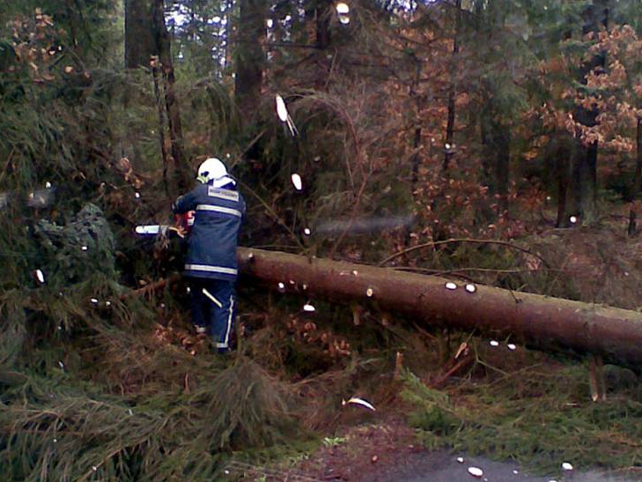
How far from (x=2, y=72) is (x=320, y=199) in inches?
124

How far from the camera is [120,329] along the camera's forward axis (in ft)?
23.0

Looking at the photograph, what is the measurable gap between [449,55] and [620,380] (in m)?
5.28

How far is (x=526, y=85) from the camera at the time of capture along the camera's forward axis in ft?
42.8

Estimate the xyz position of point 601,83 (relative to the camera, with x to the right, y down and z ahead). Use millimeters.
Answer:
(4655, -2612, 13442)

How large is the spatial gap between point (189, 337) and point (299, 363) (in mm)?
1081

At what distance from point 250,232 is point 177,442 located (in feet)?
11.8

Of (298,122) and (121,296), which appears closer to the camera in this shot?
(121,296)

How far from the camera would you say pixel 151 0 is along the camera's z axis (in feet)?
30.0

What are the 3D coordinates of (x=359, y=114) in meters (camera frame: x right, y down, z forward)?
(0.37, -1.22, 7.86)

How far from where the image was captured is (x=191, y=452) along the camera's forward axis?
5283mm

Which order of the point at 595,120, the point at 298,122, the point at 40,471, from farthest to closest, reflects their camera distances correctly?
the point at 595,120, the point at 298,122, the point at 40,471

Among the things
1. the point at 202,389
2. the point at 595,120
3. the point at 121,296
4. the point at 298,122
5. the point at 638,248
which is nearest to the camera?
the point at 202,389

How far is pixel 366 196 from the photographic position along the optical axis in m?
8.00

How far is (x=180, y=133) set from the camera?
8.49 meters

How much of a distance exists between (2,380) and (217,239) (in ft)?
8.44

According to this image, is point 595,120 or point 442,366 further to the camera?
point 595,120

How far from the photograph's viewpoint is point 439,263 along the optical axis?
311 inches

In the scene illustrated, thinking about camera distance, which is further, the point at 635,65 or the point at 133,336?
the point at 635,65

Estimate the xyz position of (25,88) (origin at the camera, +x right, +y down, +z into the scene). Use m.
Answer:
(-2.42, -1.25, 6.70)

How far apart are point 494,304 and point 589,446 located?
4.93 feet

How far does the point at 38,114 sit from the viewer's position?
6.93 m

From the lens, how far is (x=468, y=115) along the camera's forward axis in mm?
11187
